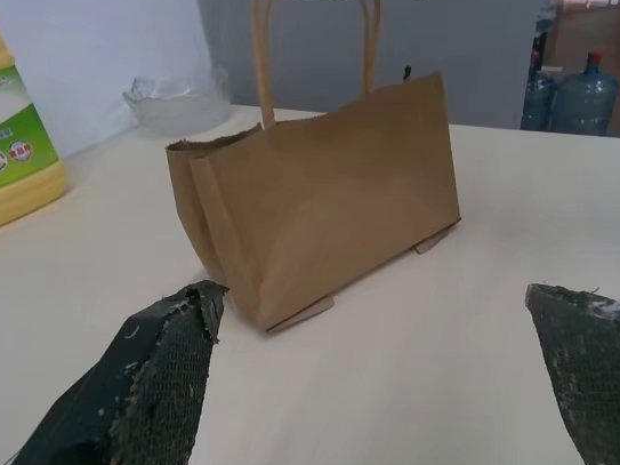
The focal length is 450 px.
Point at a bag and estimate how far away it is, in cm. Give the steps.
Position in the image: (294, 207)
Edge pixels: (178, 214), (388, 87)
Size in the image = √((388 - 178)² + (214 - 87)²) = 245 px
Actual size ≈ 15.9 cm
Depth = focal length × actual size / size in the image = 450 × 15.9 / 245 = 29.2 cm
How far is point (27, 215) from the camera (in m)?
0.515
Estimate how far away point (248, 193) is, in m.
0.270
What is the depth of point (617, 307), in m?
0.077
